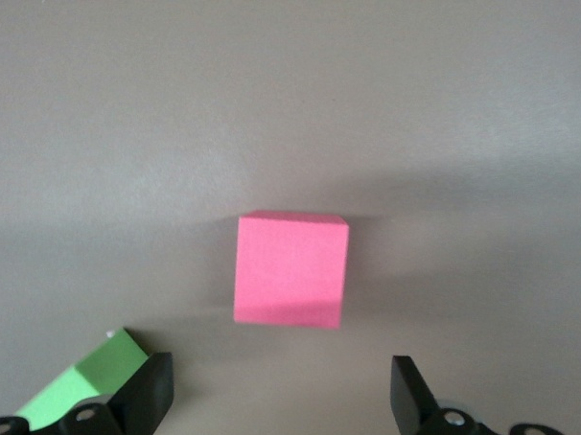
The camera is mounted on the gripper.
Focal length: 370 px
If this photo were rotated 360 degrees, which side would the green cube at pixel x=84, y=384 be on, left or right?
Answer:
Left.
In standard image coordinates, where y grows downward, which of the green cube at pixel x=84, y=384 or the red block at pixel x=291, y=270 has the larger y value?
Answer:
The green cube.
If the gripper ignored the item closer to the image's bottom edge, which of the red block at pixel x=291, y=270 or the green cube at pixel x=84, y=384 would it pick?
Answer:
The red block.
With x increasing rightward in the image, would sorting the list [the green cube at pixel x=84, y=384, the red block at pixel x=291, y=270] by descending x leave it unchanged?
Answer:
No.
